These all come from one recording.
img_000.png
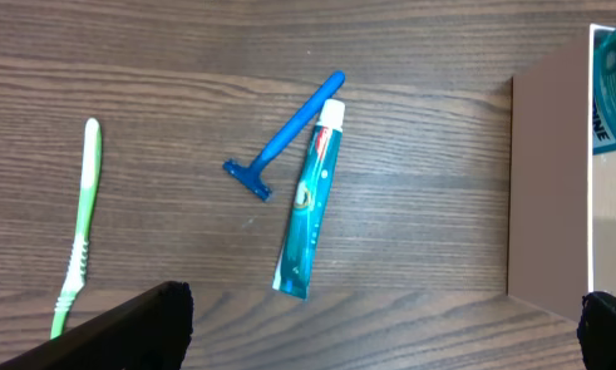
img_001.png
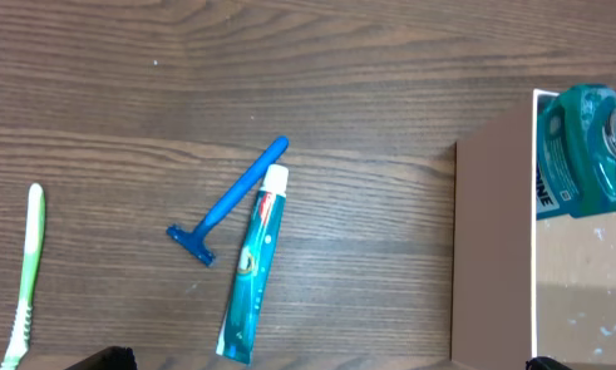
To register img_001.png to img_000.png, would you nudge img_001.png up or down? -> up
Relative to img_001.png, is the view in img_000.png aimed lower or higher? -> lower
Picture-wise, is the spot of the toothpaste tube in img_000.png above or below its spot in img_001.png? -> above
